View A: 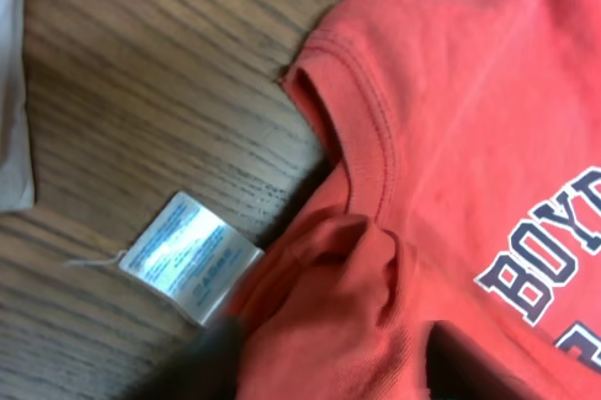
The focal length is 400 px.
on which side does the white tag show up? Left.
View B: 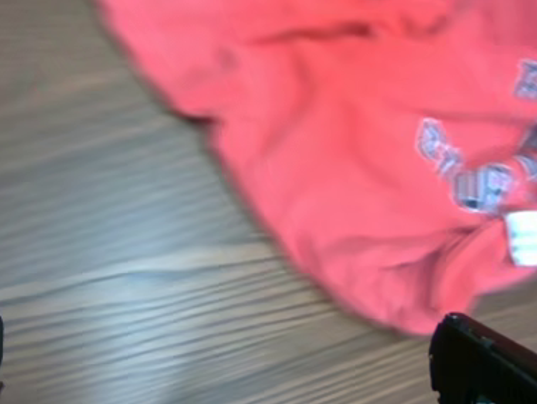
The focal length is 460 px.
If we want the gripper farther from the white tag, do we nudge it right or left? Left.
